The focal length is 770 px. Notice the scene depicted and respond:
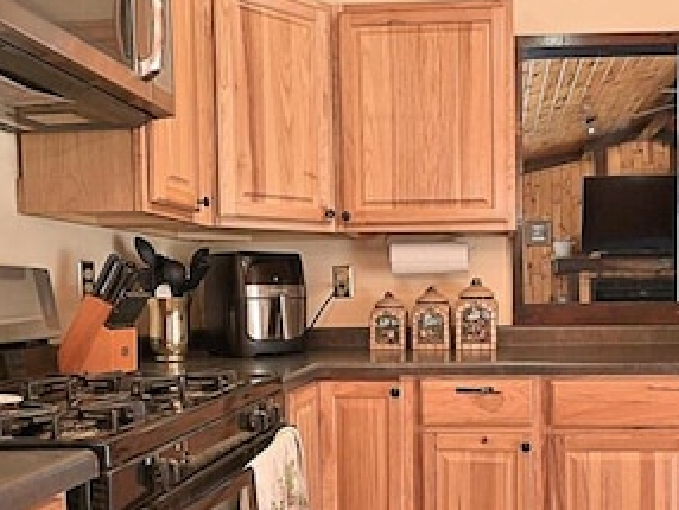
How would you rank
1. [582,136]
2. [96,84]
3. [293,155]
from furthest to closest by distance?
[582,136] → [293,155] → [96,84]

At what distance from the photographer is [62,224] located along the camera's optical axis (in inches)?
89.7

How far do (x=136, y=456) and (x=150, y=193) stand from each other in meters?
0.98

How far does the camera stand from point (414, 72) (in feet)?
8.61

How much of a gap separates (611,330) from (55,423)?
6.66 ft

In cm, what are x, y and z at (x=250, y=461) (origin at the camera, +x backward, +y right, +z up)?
(-161, -18, -43)

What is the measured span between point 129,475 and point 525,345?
6.19ft

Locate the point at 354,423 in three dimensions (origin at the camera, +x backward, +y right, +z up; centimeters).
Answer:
(-235, 5, -52)

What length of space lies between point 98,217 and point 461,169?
3.67ft

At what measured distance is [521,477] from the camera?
7.28ft

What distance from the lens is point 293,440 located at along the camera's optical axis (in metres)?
1.84

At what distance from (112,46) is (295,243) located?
4.77ft

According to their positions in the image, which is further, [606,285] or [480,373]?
[606,285]

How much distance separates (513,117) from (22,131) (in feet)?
4.75

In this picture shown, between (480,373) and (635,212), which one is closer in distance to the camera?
(480,373)

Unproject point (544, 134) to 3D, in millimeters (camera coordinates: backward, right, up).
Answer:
(-3337, 903, 526)

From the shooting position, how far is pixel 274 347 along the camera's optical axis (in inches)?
105

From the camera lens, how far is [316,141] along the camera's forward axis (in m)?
2.63

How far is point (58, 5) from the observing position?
58.4 inches

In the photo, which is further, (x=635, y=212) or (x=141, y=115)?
(x=635, y=212)

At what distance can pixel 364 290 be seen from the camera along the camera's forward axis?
9.68 feet

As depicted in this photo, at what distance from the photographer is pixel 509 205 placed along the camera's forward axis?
253 centimetres

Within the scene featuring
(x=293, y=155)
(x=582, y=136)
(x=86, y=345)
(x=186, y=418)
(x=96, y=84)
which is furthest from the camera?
(x=582, y=136)
